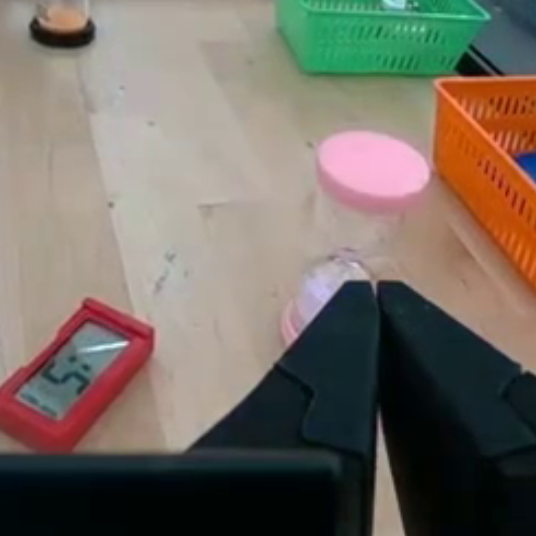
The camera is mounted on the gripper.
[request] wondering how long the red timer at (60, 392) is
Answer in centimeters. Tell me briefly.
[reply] Approximately 6.3 centimeters.
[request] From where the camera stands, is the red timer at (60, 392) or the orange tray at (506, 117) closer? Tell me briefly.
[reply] Should be the red timer.
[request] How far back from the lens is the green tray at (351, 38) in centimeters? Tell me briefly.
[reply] Maybe 52.1 centimeters.
